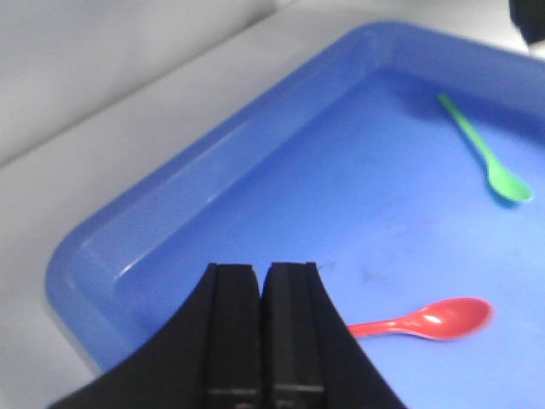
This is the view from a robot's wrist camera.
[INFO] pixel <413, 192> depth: 257 mm
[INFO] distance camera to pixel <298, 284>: 103 mm
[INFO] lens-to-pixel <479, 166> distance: 266 mm
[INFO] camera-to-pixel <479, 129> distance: 290 mm
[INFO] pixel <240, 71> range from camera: 391 mm
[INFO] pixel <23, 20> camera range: 302 mm
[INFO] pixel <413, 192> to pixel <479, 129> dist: 78 mm
